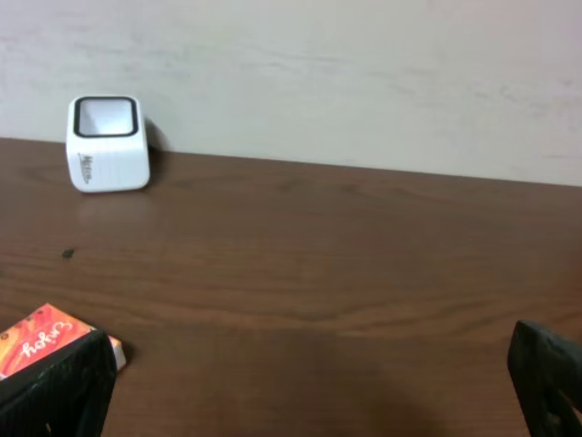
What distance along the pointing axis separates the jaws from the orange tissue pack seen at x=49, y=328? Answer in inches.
About 5.3 in
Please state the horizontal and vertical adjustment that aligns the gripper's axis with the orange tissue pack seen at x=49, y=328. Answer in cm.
Left by 17.1 cm, down by 10.6 cm
